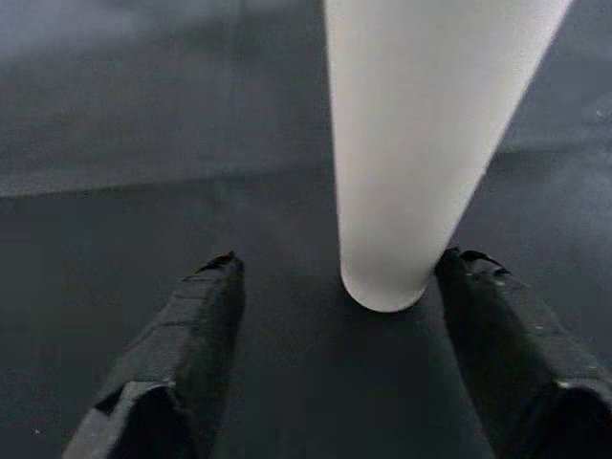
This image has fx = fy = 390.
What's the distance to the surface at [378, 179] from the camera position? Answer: 75 millimeters.
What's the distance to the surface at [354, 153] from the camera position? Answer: 75 millimeters.
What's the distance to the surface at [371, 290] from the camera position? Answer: 105 millimeters.
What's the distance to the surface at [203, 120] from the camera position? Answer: 192 millimeters.
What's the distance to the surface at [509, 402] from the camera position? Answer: 67 millimeters.
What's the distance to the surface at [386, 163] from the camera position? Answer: 71 millimeters.
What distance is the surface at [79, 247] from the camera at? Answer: 152 millimeters.
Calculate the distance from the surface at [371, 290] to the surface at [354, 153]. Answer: 43 millimeters.
